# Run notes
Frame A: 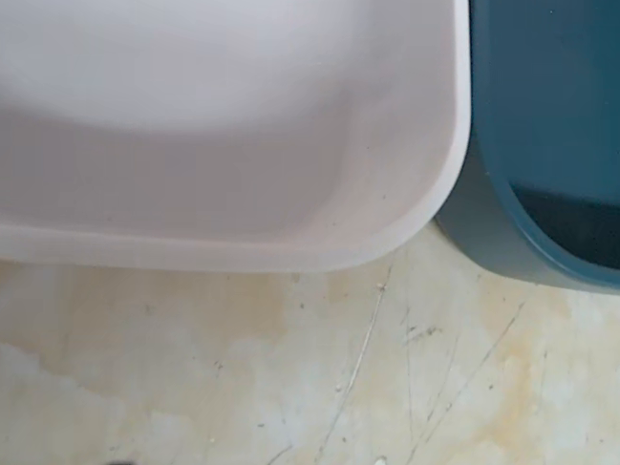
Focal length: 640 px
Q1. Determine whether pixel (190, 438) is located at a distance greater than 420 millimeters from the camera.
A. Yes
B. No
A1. B.

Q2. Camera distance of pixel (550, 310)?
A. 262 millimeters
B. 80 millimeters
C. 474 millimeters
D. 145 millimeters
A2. A.

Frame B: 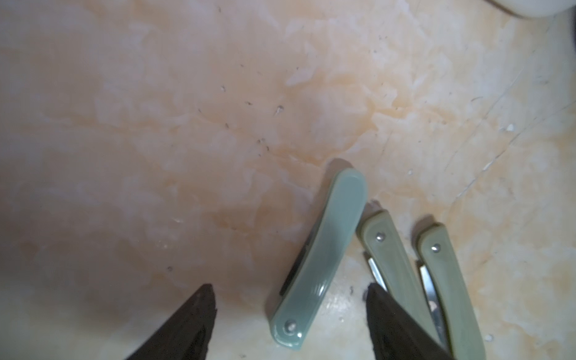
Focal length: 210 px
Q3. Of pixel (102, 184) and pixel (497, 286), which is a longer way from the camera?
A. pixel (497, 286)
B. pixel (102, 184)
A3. A.

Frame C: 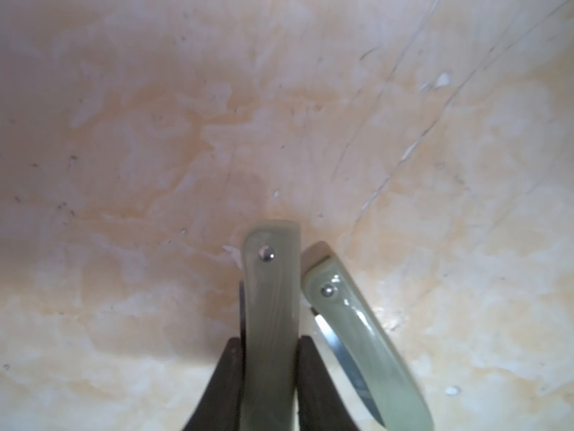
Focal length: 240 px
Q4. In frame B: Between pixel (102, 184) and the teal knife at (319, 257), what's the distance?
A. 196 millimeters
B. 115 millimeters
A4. B.

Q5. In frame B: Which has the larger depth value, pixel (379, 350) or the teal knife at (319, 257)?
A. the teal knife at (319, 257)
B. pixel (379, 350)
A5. A.

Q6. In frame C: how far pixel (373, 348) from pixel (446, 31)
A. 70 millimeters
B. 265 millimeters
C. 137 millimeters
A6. C.

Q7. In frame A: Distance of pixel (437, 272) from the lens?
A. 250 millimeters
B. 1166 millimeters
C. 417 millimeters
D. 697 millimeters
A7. A.

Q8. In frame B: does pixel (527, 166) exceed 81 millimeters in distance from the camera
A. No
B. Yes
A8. B.

